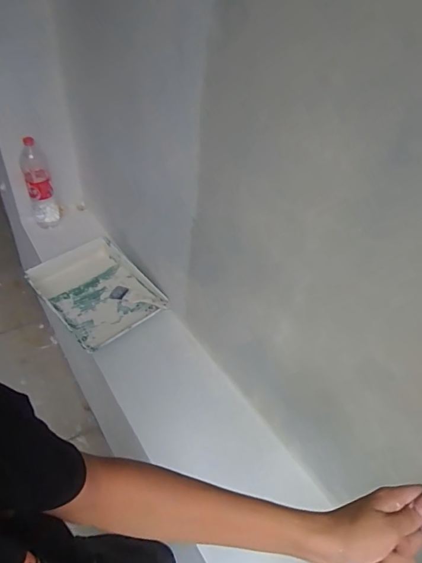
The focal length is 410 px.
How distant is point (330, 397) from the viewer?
750 millimetres

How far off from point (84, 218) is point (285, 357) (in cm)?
98.2

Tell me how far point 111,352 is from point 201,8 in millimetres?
791

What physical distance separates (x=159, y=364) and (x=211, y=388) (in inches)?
5.88

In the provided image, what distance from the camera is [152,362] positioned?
1060mm

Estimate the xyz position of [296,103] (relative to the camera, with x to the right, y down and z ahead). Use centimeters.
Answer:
(16.4, -34.4, 78.8)

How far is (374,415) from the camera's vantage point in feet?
2.170

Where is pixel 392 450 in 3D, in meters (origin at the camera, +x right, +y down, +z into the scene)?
(0.283, 0.263, 0.637)

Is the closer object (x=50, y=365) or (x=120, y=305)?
(x=120, y=305)

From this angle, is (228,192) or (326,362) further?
(228,192)

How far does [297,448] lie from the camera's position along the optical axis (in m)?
0.865

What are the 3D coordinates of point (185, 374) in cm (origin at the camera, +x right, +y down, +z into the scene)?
(-6.4, 23.7, 104.2)

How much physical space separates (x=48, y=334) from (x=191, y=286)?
38.01 inches

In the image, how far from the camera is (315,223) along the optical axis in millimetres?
673

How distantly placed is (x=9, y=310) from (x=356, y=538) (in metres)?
1.747

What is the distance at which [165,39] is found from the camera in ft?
2.453

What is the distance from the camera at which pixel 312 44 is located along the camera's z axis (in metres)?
0.691

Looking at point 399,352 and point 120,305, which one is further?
point 120,305

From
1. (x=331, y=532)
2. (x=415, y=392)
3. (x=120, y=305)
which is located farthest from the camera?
(x=120, y=305)

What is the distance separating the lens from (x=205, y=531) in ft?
1.307

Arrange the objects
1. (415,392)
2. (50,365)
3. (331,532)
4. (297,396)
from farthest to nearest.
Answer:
(50,365) > (297,396) > (415,392) > (331,532)

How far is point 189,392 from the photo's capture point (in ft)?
3.345

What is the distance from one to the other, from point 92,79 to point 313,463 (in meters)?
1.030
